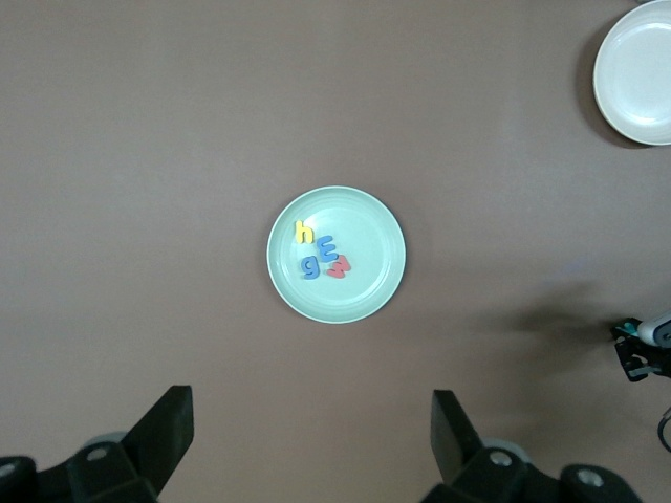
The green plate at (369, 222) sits 0.600 m from the camera.
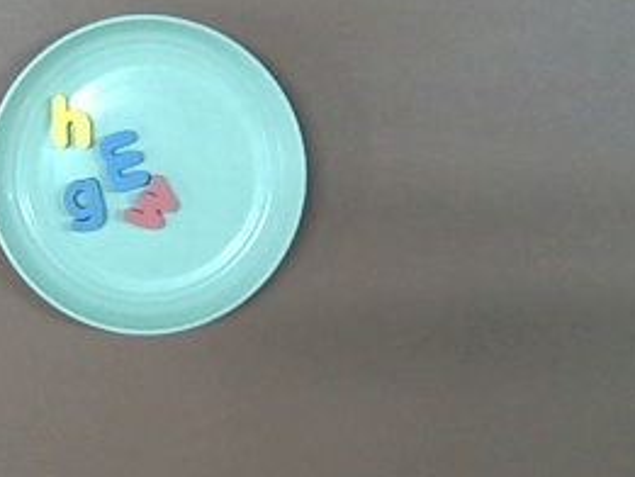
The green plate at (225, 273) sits 0.604 m from the camera.
